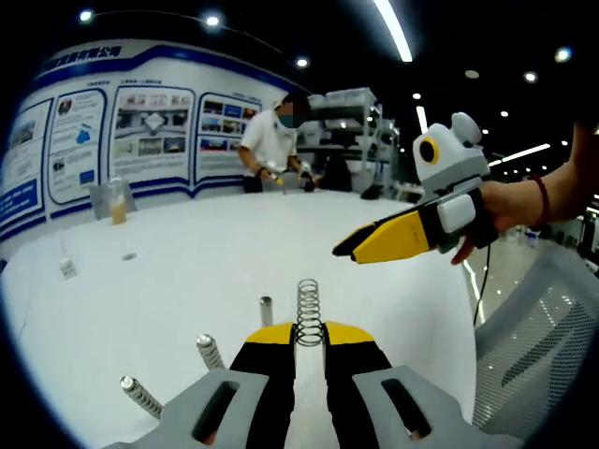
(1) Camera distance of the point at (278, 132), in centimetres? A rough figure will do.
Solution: Roughly 138 cm from the viewpoint.
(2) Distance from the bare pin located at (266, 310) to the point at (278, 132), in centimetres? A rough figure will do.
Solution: I'd say 147 cm.
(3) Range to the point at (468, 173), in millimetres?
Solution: Maybe 126 mm.
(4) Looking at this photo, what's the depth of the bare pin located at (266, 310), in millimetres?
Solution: 173 mm, roughly.
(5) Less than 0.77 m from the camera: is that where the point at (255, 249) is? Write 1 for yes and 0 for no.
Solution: 1
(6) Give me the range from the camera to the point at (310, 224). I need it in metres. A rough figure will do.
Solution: Roughly 0.66 m.
